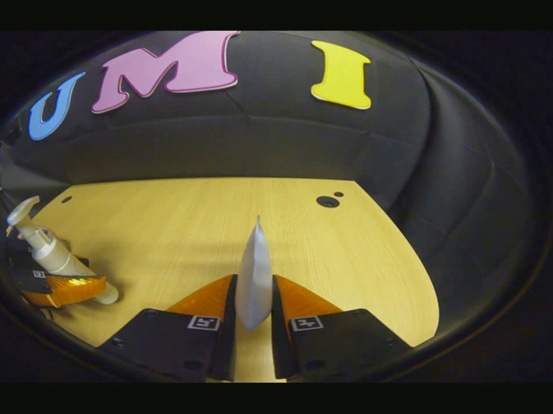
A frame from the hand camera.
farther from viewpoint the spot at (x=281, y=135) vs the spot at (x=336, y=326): the spot at (x=281, y=135)
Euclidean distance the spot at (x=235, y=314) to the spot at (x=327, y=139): 48 centimeters
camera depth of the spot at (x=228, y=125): 37 centimeters
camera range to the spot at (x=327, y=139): 43 centimeters
